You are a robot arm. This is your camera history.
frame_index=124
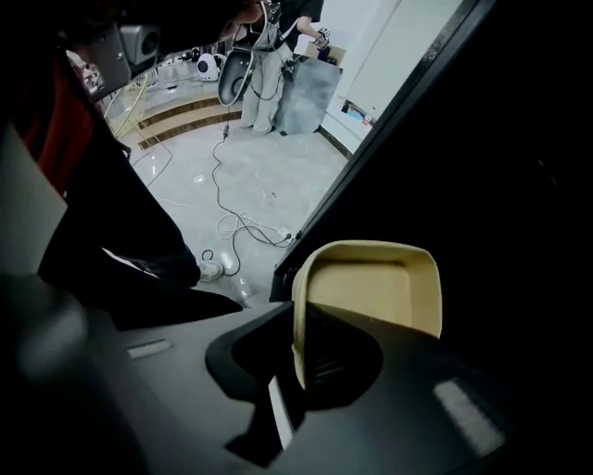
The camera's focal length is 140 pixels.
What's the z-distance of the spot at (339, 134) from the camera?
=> Around 1361 millimeters
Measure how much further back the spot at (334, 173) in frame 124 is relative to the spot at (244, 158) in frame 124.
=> Around 211 millimeters
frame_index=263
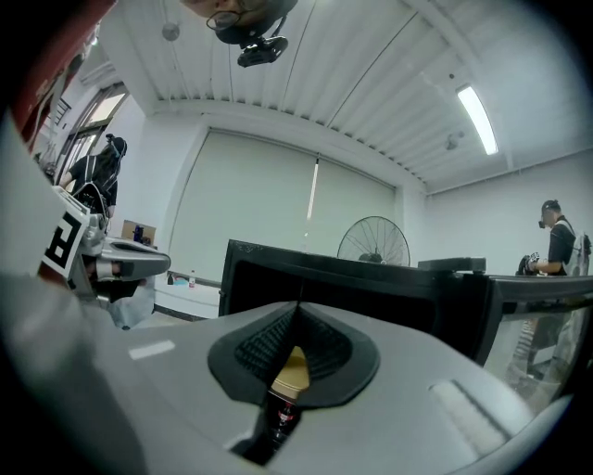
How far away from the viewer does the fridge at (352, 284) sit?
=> Around 159 millimeters
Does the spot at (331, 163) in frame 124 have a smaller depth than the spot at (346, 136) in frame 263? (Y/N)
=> Y
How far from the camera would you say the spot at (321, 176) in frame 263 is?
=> Around 2078 millimeters
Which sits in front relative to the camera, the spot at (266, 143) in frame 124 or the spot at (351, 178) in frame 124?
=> The spot at (351, 178) in frame 124
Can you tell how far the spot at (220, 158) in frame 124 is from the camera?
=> Around 973 millimeters
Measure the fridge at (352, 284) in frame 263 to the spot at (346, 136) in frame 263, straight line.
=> Around 2505 millimeters
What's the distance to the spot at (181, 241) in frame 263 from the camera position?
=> Around 1469 millimeters
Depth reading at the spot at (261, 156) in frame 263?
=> Around 1843 millimeters
